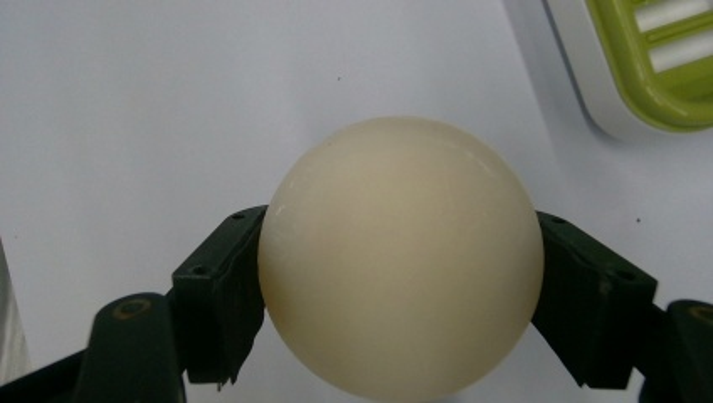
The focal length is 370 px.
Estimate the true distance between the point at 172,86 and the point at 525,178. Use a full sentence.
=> The vector from the point at 172,86 to the point at 525,178 has a length of 0.156 meters.
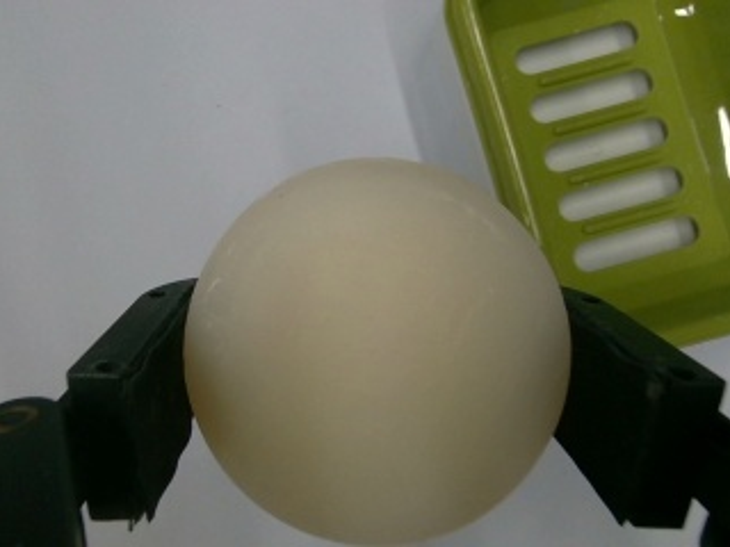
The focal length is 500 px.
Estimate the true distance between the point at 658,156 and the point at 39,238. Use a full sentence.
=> The vector from the point at 658,156 to the point at 39,238 has a length of 0.215 meters.
